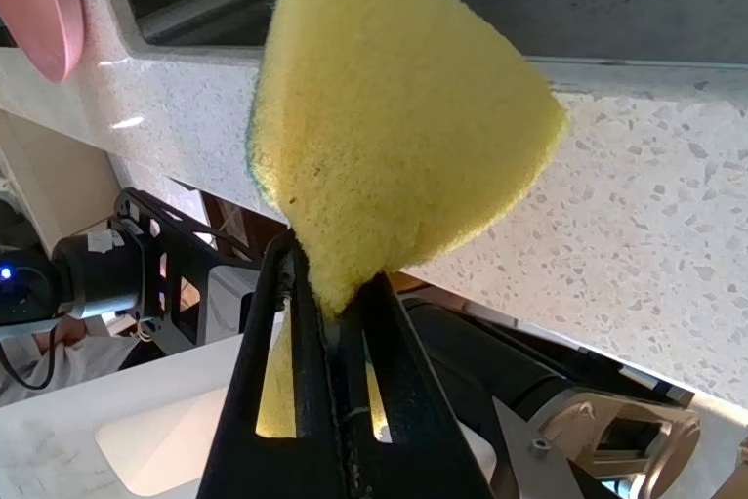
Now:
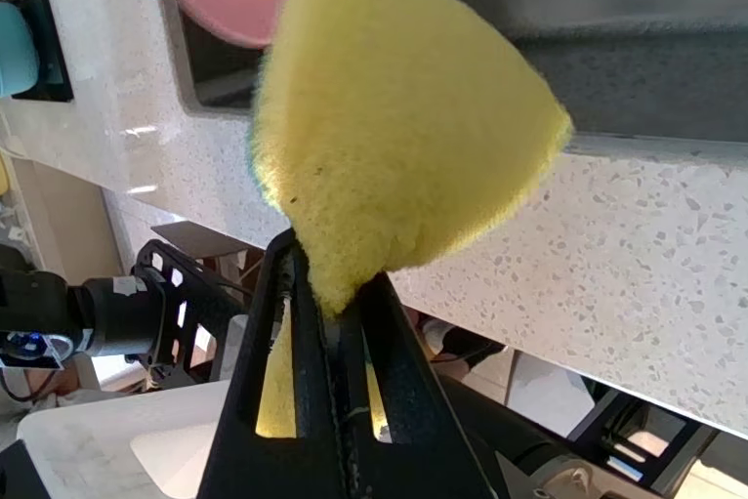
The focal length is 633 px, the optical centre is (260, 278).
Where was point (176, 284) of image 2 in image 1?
[154, 235]
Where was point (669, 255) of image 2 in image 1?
[670, 212]
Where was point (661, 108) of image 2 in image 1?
[660, 17]
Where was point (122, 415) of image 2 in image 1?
[87, 402]
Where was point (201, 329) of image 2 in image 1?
[184, 281]
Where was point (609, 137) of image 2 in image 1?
[594, 64]
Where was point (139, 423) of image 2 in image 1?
[105, 410]
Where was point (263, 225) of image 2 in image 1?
[224, 175]
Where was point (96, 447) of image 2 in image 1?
[56, 445]
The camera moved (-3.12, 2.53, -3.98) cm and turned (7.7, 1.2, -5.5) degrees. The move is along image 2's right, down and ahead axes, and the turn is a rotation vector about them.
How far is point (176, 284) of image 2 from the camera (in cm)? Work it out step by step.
In image 1: (154, 235)
Lens distortion: small
Without the rotation = (154, 235) rotated by (-7.7, -1.2, 5.5) degrees = (141, 309)
Parallax in x = 141 - 176 = -35 px
Pixels from centre = 141 - 260 = -119 px
Depth = (focal length * move right - pixels from centre * move ahead) / parallax = (633 * (-3.12) - (-119) * (-3.98)) / (-35) = (-1974.96 - 473.62) / (-35) = -2448.58 / (-35) = 70.0 cm
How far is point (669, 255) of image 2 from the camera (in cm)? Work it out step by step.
In image 1: (670, 212)
Lens distortion: small
Without the rotation = (670, 212) rotated by (-7.7, -1.2, 5.5) degrees = (651, 336)
Parallax in y = 336 - 255 = 81 px
Pixels from centre = 336 - 278 = 58 px
Depth = (focal length * move down - pixels from centre * move ahead) / parallax = (633 * 2.53 - 58 * (-3.98)) / 81 = (1601.49 - (-230.84)) / 81 = 1832.33 / 81 = 22.6 cm
